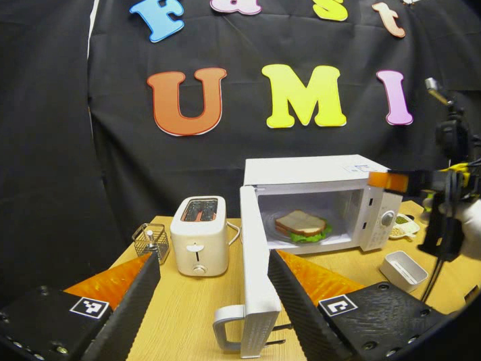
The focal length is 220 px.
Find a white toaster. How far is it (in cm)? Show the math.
Location: (200, 243)
Endpoints: (171, 238), (226, 234)
Apparent size = sqrt((226 - 171)**2 + (238 - 234)**2) = 55 px
True size ~ 11.4 cm
Depth = focal length * true size / apparent size = 220 * 11.4 / 55 = 45.6 cm
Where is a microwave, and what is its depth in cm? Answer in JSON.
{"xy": [314, 184], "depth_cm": 42.0}
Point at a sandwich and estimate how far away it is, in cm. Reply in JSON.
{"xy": [302, 226], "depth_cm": 50.0}
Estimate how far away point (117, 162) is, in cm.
79.4
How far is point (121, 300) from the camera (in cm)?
7.7
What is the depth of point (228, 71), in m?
0.755
